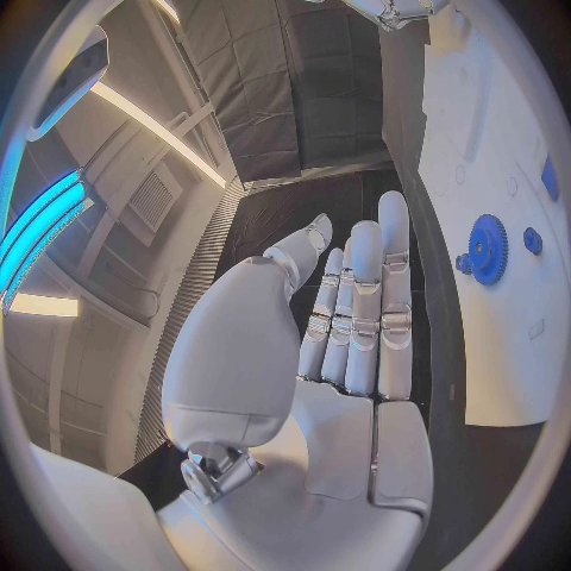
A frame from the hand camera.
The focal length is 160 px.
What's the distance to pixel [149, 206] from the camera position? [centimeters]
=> 131.2cm
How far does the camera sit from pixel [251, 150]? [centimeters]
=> 107.1cm
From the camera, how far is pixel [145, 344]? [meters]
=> 1.095m
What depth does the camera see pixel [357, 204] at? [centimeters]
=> 87.7cm
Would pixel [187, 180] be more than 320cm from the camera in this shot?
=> no
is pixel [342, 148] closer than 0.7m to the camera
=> no
